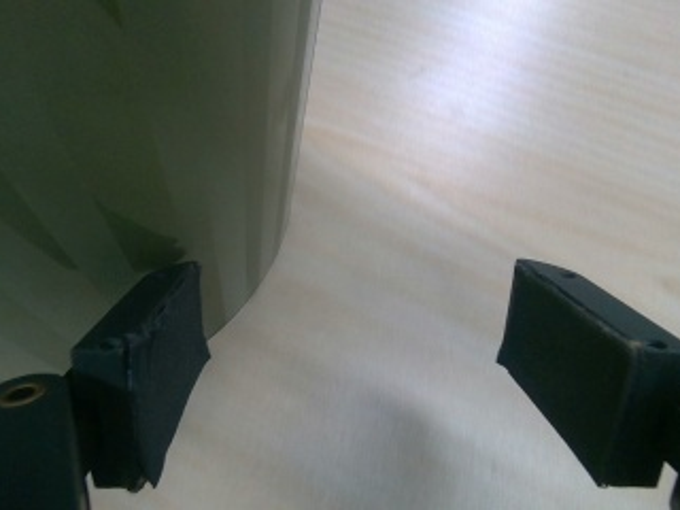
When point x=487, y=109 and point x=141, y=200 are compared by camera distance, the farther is point x=487, y=109.
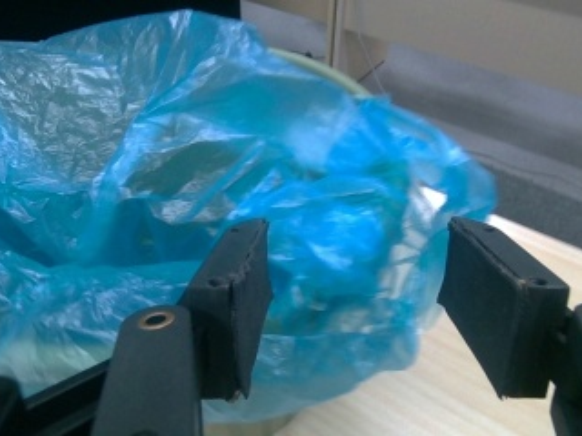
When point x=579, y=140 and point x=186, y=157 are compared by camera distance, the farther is point x=579, y=140.
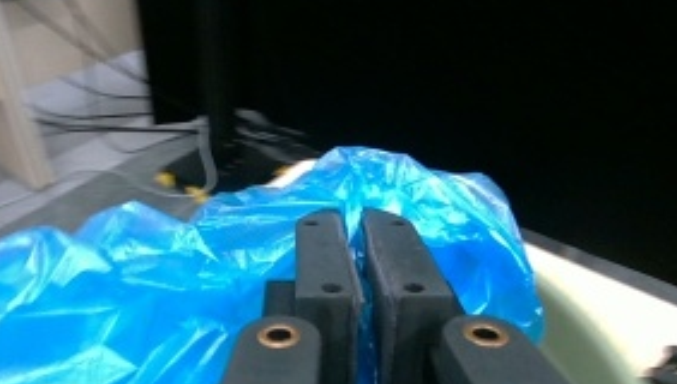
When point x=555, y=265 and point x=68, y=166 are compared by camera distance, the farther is point x=68, y=166.
